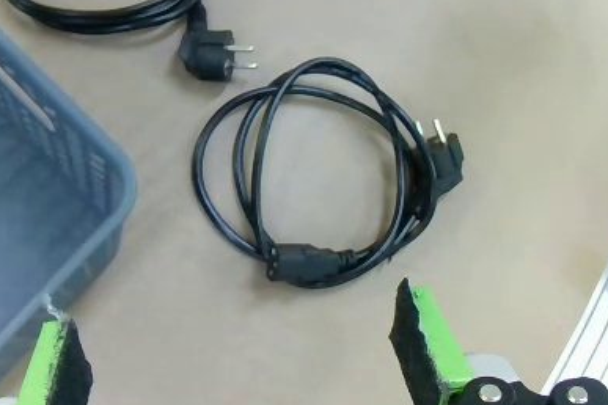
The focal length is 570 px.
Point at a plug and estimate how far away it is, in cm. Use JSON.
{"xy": [208, 51], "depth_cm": 38.5}
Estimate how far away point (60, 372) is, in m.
0.117
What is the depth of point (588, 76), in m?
0.483
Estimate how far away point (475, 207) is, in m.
0.418
